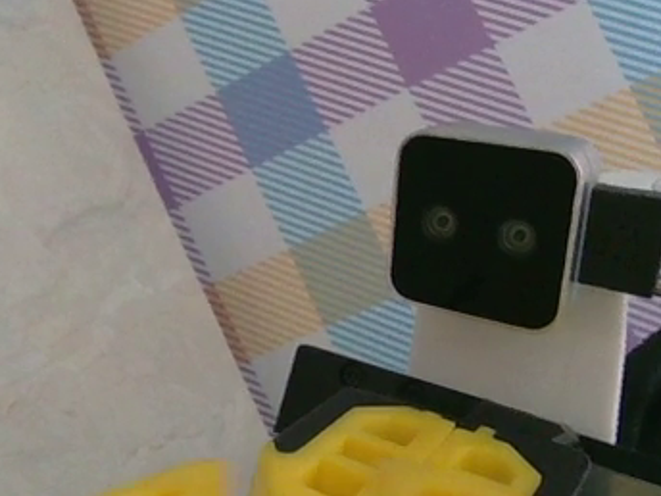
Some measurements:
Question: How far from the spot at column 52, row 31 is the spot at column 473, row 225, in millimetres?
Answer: 583

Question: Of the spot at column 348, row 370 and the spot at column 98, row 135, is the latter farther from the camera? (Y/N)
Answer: Y

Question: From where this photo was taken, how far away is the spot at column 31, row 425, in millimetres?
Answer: 428

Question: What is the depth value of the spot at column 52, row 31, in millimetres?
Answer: 651

